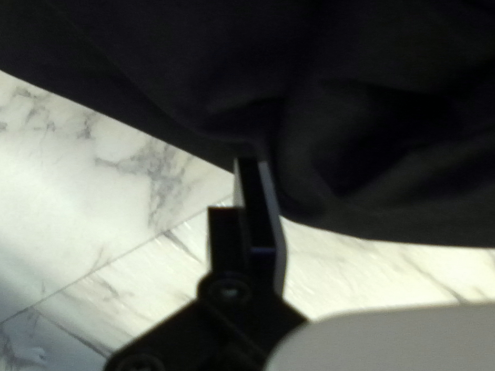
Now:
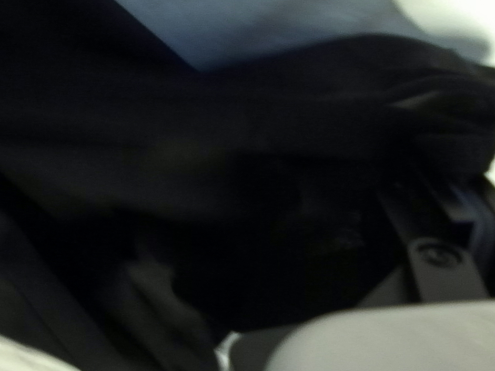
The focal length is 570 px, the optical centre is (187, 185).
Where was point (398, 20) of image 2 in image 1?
out of view
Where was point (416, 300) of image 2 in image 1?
on the gripper
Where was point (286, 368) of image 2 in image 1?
on the gripper
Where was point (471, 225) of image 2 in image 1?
on the gripper
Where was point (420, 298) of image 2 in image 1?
on the gripper
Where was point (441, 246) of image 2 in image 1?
on the gripper
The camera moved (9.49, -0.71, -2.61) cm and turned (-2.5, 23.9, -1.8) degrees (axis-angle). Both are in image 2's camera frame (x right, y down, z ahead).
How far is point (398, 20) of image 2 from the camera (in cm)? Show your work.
In image 1: out of view, so can't triangulate
Estimated depth ≈ 19.9 cm
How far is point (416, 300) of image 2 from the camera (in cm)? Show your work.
In image 1: it moves with the camera, so can't triangulate
Estimated depth ≈ 10.1 cm
